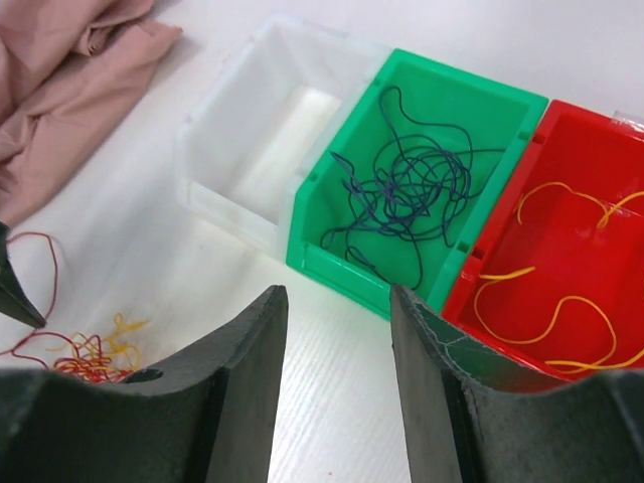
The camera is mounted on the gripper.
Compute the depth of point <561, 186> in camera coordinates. Roughly 0.330 meters from the viewpoint.
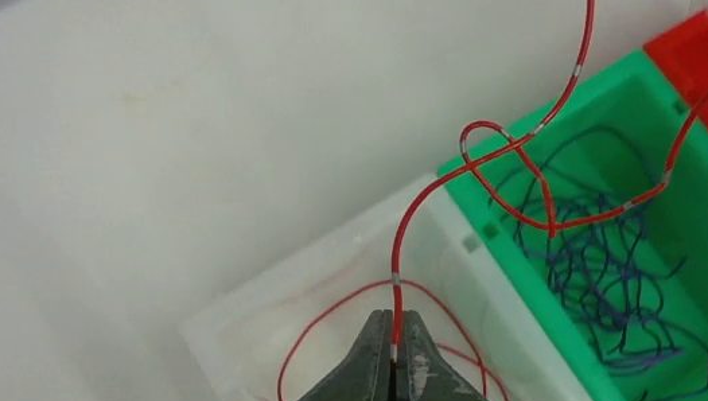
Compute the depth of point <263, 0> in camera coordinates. Roughly 0.363 meters from the viewpoint.
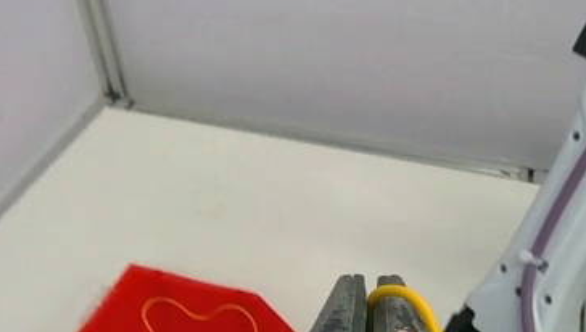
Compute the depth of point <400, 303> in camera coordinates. Roughly 0.116 meters from the viewpoint.
